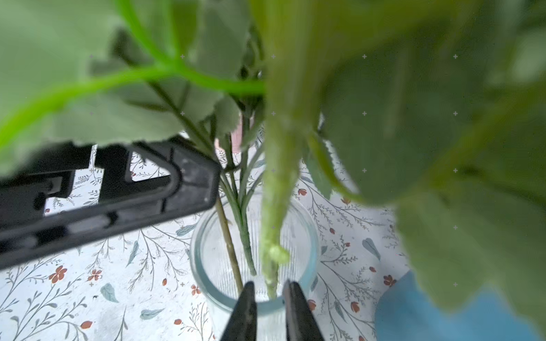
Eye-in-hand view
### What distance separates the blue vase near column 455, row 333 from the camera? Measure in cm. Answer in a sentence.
The distance between the lens and the blue vase near column 455, row 333 is 16.4 centimetres.

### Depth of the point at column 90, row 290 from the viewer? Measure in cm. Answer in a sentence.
The image puts the point at column 90, row 290 at a depth of 28.9 centimetres.

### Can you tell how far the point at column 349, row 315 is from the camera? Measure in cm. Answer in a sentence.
The camera sees the point at column 349, row 315 at a depth of 28.1 centimetres.

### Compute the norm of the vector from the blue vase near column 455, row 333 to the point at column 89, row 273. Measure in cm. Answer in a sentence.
Measured point to point, the blue vase near column 455, row 333 and the point at column 89, row 273 are 38.7 centimetres apart.

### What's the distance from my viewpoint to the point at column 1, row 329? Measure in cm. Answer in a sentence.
From the lens, the point at column 1, row 329 is about 26.0 centimetres away.

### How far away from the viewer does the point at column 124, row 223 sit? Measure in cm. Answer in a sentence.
The scene depth at the point at column 124, row 223 is 6.9 centimetres.

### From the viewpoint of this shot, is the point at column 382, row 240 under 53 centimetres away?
yes

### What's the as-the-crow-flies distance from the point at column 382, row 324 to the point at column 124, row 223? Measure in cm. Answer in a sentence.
The distance of the point at column 382, row 324 from the point at column 124, row 223 is about 28.2 centimetres.

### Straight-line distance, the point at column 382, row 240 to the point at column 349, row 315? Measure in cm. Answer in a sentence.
The actual distance between the point at column 382, row 240 and the point at column 349, row 315 is close to 11.6 centimetres.

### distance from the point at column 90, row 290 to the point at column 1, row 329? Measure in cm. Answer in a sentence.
From the point at column 90, row 290 to the point at column 1, row 329 it is 8.5 centimetres.

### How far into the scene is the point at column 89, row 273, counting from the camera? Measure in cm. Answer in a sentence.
The point at column 89, row 273 lies at roughly 30.2 centimetres from the camera.

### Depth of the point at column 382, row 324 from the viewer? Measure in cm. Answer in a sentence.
Relative to the camera, the point at column 382, row 324 sits at a depth of 25.5 centimetres.

